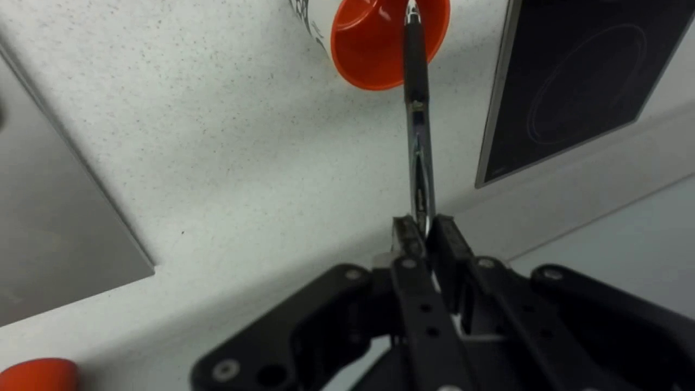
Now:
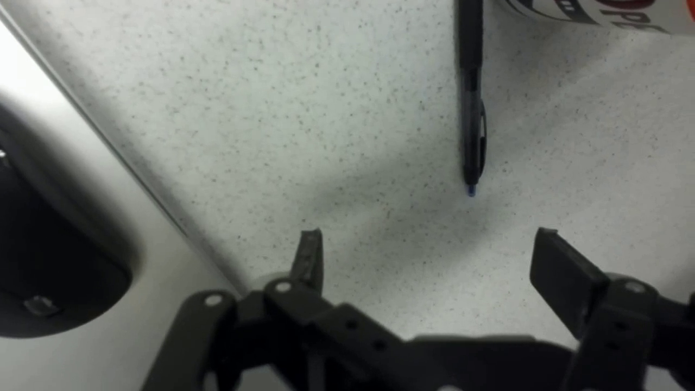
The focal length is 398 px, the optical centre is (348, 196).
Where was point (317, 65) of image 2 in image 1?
[159, 18]
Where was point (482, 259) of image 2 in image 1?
[272, 176]
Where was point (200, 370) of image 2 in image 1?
on the gripper
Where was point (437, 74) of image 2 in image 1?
[248, 46]
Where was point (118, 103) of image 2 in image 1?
out of view
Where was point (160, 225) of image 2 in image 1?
[21, 97]
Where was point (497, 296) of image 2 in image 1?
[281, 204]
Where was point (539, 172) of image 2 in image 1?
[318, 128]
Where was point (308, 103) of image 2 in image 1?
[149, 42]
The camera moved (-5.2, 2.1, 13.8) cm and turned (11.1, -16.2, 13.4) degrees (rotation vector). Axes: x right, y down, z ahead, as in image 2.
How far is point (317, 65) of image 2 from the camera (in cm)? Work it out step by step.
In image 1: (159, 18)
Lens distortion: small
With the camera's turn undone = (159, 18) rotated by (-11.1, 16.2, -13.4) degrees = (267, 144)
Shift in y = 144 − 65 = 79 px
Pixels from centre = 144 − 196 = -52 px
Depth = (focal length × move down − pixels from centre × move ahead) / shift = (398 × 2.1 − (-52) × 13.8) / 79 = (835.8 − (-717.6)) / 79 = 1553.4 / 79 = 19.7 cm
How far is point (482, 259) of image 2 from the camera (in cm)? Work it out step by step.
In image 1: (272, 176)
Lens distortion: small
With the camera's turn undone = (272, 176) rotated by (-11.1, 16.2, -13.4) degrees = (391, 258)
Shift in x = 391 − 482 = -91 px
Pixels from centre = 391 − 348 = 43 px
Depth = (focal length × move right − pixels from centre × move ahead) / shift = (398 × (-5.2) − 43 × 13.8) / (-91) = (-2069.6 − 593.4) / (-91) = -2663 / (-91) = 29.3 cm
